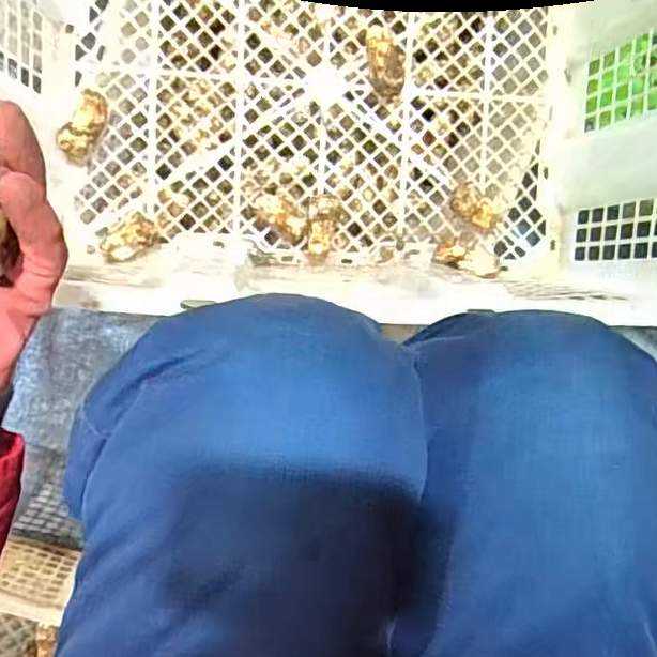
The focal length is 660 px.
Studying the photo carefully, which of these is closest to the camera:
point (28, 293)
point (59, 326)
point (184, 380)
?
point (184, 380)

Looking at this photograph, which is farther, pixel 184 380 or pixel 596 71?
pixel 596 71

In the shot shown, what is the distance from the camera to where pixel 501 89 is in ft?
1.793

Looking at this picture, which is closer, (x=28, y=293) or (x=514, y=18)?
(x=28, y=293)

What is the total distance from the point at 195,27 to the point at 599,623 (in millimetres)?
484

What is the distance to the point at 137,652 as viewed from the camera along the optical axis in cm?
24.2

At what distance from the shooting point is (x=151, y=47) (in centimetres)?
51.1

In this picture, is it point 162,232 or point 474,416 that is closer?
point 474,416

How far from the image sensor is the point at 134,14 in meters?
0.508

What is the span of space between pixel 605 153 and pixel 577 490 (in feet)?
1.058

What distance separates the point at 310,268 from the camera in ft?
1.765

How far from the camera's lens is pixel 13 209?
0.812 ft

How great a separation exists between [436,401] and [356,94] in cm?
32.1

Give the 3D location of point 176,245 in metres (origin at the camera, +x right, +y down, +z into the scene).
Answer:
(-0.121, -0.066, 0.524)

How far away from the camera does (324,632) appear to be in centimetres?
25.0

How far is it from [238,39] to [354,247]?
18.7cm

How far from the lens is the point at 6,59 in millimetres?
439

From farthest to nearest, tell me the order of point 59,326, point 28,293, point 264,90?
point 264,90 → point 59,326 → point 28,293

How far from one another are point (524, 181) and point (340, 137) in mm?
159

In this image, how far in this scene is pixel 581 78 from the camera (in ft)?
1.802

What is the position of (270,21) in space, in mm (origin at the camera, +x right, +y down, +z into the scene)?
(-46, -240, 520)

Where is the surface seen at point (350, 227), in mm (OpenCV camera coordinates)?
(18, -82, 537)

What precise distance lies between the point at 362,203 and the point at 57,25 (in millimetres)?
267
